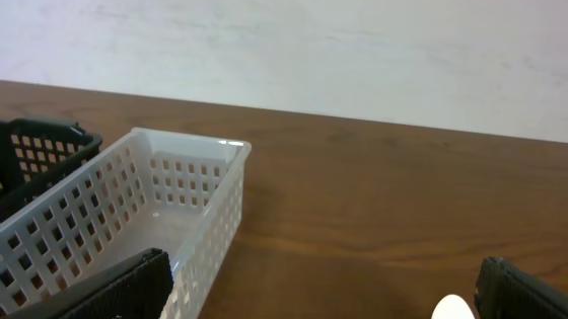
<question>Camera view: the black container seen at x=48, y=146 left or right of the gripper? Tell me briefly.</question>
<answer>Easy: left.</answer>
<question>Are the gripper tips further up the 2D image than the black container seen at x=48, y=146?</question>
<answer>No.</answer>
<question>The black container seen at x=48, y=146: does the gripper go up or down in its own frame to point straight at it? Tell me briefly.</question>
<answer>It's down in the gripper's frame.</answer>
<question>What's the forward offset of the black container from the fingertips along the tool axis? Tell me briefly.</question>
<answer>227 mm more.</answer>
